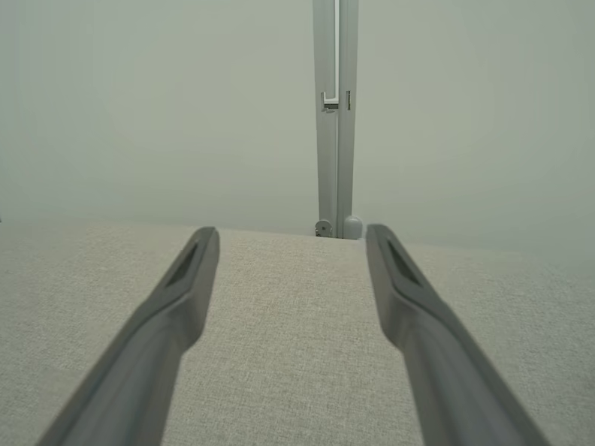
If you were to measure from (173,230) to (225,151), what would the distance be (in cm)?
29.5

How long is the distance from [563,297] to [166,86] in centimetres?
72.7

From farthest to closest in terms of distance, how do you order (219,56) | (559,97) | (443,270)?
(219,56)
(559,97)
(443,270)

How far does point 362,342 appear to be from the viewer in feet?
1.057

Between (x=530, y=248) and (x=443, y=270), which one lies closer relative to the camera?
(x=443, y=270)

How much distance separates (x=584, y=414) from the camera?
0.261 metres

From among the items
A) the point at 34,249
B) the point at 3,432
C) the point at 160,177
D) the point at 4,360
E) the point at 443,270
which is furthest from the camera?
the point at 160,177

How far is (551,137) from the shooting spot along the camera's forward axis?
629 millimetres

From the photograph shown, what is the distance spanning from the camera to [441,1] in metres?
0.575

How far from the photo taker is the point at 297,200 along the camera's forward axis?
78.7cm

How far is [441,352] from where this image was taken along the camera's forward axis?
0.073 metres

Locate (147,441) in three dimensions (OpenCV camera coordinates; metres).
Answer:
(-0.026, 0.038, 0.064)

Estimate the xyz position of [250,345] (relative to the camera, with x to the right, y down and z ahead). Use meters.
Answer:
(-0.040, 0.105, 0.320)

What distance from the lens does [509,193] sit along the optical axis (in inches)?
27.15

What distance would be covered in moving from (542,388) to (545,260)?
0.205 m

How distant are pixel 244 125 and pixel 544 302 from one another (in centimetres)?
57.3

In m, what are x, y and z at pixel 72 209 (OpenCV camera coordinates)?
(-0.598, -0.034, 0.953)

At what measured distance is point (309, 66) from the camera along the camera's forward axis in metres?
0.656

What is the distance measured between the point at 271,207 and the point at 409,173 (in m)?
0.292

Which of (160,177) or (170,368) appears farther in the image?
(160,177)

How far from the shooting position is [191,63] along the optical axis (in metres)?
0.699

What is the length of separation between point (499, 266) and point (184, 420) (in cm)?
35.5

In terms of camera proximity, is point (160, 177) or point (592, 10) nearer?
point (592, 10)
